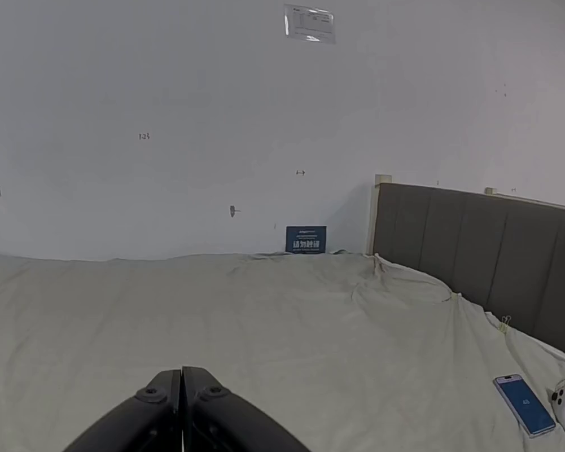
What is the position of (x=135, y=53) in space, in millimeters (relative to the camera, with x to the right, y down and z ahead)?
(-517, -673, 1019)

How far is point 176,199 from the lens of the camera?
3.799 ft

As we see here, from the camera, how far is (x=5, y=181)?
3.045ft

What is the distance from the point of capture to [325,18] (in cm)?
121.2

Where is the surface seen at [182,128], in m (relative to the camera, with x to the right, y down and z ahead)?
(-0.359, -0.370, 1.123)

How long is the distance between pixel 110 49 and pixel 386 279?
1.270 meters

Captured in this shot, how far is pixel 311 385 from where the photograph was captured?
48.5cm

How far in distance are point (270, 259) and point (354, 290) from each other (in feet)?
1.263

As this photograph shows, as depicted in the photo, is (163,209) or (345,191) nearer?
(163,209)

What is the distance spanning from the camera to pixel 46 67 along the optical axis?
91.2cm

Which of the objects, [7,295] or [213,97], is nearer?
[7,295]

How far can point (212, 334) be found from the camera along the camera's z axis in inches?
24.11

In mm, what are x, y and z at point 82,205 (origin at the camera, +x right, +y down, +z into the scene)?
(-752, -83, 1048)

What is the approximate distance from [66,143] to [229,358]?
39.94 inches

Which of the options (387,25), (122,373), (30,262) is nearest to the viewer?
(122,373)

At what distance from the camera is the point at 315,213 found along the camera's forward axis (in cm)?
133.5

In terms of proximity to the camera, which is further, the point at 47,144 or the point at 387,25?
the point at 387,25

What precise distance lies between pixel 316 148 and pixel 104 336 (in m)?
1.044

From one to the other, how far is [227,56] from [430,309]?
109.2cm

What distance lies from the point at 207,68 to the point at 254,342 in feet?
3.277

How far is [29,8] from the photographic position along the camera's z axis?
2.715 ft

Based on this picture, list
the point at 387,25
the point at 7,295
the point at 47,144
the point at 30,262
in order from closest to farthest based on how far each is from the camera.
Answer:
the point at 7,295
the point at 30,262
the point at 47,144
the point at 387,25

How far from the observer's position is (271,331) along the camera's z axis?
2.119ft
